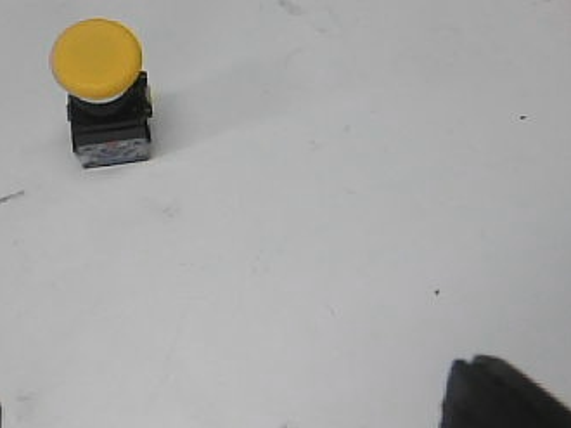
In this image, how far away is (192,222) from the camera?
15.81 inches

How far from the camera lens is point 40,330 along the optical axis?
0.38 metres

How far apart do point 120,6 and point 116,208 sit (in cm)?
11.8

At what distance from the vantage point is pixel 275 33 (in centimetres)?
44.8

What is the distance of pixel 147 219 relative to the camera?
0.40 m

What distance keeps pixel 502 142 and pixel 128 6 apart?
8.12 inches

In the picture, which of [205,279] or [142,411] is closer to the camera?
[142,411]

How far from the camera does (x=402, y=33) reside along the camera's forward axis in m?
0.45

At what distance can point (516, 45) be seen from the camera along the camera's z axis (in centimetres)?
45.6

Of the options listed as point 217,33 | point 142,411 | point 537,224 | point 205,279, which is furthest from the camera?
point 217,33

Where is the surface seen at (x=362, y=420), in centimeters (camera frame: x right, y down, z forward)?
(3.3, 8.9, 37.2)

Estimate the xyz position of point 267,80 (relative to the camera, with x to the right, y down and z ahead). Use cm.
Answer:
(-0.9, -6.9, 43.6)

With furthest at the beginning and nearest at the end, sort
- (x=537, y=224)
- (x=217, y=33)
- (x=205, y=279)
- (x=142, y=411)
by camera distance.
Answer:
(x=217, y=33) → (x=537, y=224) → (x=205, y=279) → (x=142, y=411)

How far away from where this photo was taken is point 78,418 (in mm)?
361

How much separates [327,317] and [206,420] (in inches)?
2.81

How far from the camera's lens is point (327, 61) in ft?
1.46

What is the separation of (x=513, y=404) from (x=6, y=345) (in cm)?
31.1

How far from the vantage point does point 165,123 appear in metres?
0.42

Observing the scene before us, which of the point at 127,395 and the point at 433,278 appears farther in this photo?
the point at 433,278

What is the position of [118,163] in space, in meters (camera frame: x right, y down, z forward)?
(-0.082, -0.025, 0.411)

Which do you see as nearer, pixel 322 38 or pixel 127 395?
pixel 127 395

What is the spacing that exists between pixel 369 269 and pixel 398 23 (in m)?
0.14

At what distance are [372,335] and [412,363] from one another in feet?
0.07
